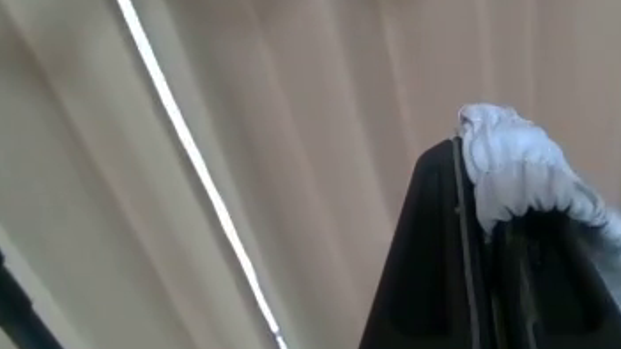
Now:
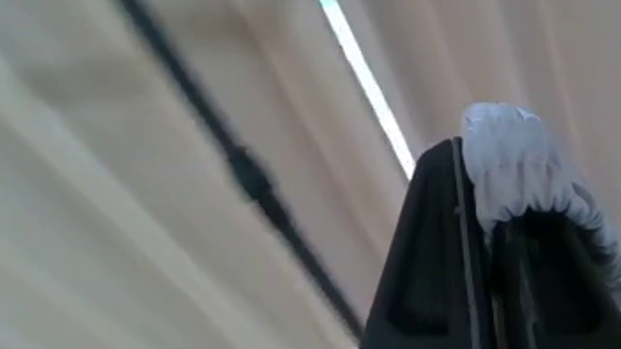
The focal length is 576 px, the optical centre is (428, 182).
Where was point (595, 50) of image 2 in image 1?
[452, 127]
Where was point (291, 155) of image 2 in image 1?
[82, 219]
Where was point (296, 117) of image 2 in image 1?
[94, 174]
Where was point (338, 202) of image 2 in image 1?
[145, 282]
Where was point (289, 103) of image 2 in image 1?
[85, 156]
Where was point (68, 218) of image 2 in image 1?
out of view
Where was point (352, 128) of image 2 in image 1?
[165, 191]
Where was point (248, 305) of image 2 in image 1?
out of view
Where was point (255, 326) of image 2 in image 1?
out of view
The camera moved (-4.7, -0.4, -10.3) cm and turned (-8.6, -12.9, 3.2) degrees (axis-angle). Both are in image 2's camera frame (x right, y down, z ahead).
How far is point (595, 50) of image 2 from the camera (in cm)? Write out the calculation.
Same point in image 1: (452, 127)
Lens distortion: small
With the camera's turn undone = (452, 127) rotated by (8.6, 12.9, -3.2) degrees = (582, 29)
Shift in y = 29 − 50 = -21 px
Pixels from centre = 29 − 182 = -153 px
Depth = (focal length × move down − pixels from centre × move ahead) / shift = (576 × (-0.4) − (-153) × (-10.3)) / (-21) = (-230.4 − 1575.9) / (-21) = -1806.3 / (-21) = 86.0 cm
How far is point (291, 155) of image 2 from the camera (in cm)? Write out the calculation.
Same point in image 1: (82, 219)
Lens distortion: small
With the camera's turn undone = (82, 219) rotated by (8.6, 12.9, -3.2) degrees = (240, 147)
Shift in x = 240 − 291 = -51 px
Pixels from centre = 240 − 428 = -188 px
Depth = (focal length × move right − pixels from centre × move ahead) / shift = (576 × (-4.7) − (-188) × (-10.3)) / (-51) = (-2707.2 − 1936.4) / (-51) = -4643.6 / (-51) = 91.1 cm
